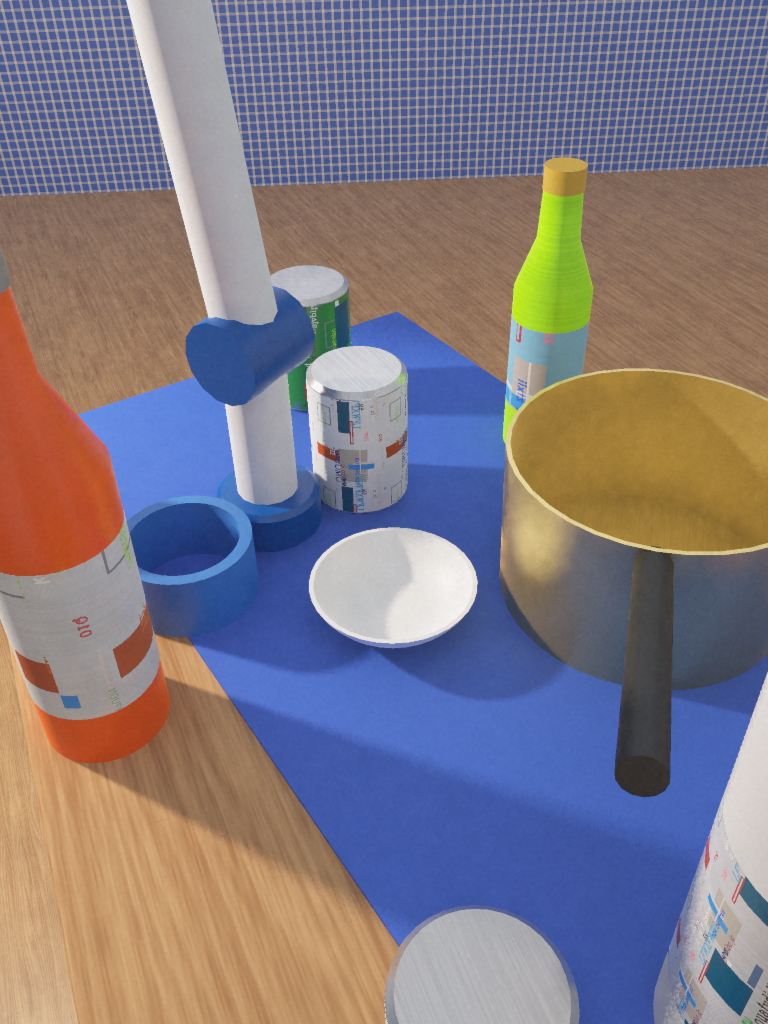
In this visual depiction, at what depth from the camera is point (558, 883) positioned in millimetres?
485

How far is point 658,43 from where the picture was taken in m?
3.34

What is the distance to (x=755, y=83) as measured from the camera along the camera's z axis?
11.314ft

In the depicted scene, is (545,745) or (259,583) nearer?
(545,745)

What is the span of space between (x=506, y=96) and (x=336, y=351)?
10.172 ft

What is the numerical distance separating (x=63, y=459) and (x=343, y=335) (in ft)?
1.33

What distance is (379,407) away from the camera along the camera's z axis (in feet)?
2.18

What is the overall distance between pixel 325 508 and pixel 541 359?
0.20 metres

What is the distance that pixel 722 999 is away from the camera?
359 millimetres

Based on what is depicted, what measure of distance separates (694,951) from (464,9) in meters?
3.45

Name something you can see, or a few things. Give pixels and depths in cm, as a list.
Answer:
- pot (646, 491): 72.2 cm
- can (358, 428): 67.0 cm

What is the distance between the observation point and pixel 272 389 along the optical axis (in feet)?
2.05

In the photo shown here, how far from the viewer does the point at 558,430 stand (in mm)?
674

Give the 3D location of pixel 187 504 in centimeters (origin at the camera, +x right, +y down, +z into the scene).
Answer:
(-13.9, -0.5, 66.2)

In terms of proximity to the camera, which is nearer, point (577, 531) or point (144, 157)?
point (577, 531)

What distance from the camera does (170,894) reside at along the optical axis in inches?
19.17

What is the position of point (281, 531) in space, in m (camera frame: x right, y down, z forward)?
(-0.074, 0.014, 0.677)
